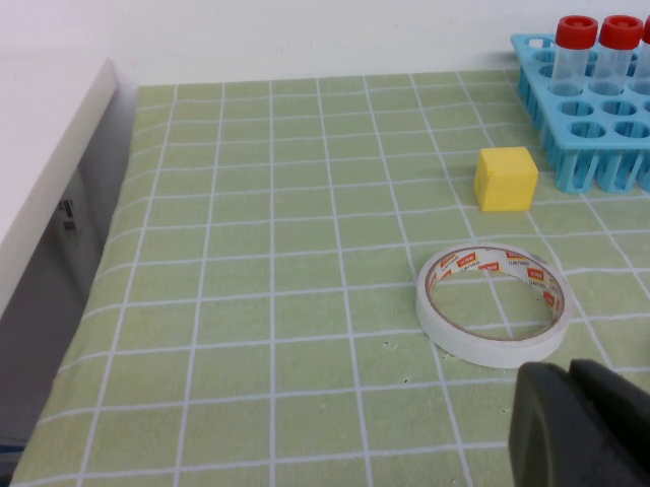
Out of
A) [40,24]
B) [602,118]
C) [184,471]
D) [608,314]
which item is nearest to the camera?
[184,471]

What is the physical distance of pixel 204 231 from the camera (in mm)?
507

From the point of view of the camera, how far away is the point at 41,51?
26.37 inches

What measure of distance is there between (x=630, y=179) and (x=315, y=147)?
28.4cm

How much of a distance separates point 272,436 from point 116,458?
87 mm

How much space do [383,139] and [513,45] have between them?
0.17 meters

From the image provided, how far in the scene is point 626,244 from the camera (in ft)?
1.60

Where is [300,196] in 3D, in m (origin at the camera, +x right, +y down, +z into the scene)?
(-0.025, -0.049, 0.545)

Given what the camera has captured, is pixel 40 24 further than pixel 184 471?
Yes

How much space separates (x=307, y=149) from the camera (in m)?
0.61

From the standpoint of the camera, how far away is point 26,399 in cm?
83.9

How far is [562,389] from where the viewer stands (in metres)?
0.10

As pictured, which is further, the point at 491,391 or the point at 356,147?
the point at 356,147

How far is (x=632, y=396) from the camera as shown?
0.321 feet

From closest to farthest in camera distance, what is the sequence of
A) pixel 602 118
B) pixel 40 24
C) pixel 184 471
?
1. pixel 184 471
2. pixel 602 118
3. pixel 40 24

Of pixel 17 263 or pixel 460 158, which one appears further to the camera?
pixel 460 158

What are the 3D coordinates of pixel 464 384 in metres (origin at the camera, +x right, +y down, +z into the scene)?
(0.084, 0.082, 0.383)

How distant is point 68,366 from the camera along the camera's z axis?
40.2 centimetres

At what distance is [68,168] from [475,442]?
1.335 ft

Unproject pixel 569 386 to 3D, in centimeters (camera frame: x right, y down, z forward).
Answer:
(3.9, 2.2, 10.0)

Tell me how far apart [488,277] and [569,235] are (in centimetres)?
8.9

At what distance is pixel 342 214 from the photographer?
0.52 meters

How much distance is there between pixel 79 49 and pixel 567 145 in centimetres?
50.7
